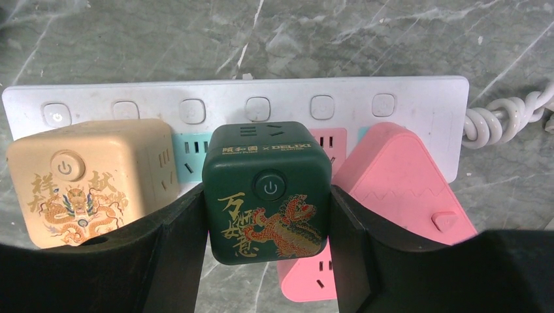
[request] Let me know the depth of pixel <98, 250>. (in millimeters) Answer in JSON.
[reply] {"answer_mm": 63}
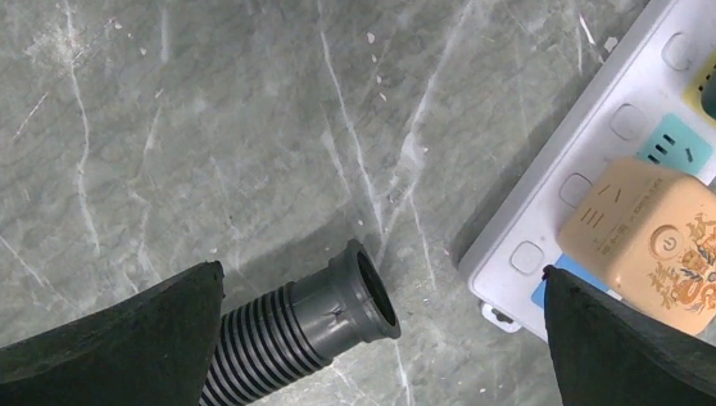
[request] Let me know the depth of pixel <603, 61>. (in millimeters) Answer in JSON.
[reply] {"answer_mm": 288}
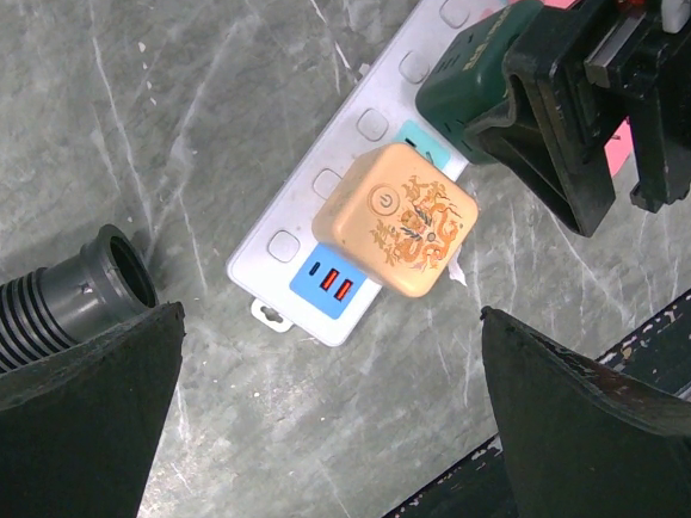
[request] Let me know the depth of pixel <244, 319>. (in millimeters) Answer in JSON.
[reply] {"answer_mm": 308}
